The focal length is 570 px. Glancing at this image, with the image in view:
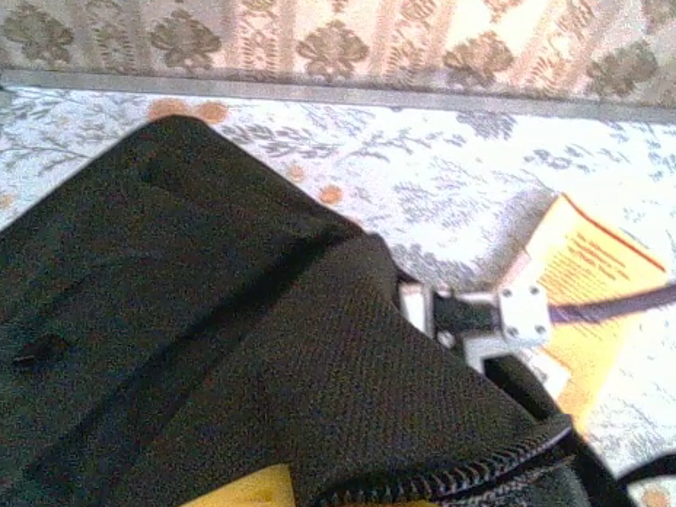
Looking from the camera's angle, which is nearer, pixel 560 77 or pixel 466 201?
pixel 466 201

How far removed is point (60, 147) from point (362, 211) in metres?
0.277

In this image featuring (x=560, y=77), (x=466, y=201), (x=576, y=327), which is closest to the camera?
(x=576, y=327)

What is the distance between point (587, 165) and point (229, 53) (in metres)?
0.356

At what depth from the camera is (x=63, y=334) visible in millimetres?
293

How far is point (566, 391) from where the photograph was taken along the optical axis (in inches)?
16.34

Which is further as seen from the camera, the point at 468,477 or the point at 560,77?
the point at 560,77

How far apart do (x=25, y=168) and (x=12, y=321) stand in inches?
9.45

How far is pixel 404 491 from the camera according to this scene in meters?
0.073

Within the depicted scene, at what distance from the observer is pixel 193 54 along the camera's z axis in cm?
55.8

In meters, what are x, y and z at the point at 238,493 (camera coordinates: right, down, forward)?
(-0.014, 0.034, 0.078)

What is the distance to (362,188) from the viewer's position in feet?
1.672

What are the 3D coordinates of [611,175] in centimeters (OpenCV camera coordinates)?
(25.1, -7.1, 54.5)

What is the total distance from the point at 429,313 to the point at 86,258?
20.5cm

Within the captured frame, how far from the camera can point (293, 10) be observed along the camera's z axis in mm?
519

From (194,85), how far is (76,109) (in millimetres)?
114

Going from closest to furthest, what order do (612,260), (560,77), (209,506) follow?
(209,506) < (612,260) < (560,77)

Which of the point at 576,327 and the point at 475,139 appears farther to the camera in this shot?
the point at 475,139

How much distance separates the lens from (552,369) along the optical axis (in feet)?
1.378

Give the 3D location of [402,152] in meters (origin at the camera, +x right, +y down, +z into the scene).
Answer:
(0.059, -0.093, 0.535)

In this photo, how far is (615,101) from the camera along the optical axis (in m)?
0.613

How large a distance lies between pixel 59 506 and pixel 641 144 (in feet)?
1.878

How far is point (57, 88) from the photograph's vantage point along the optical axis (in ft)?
1.783
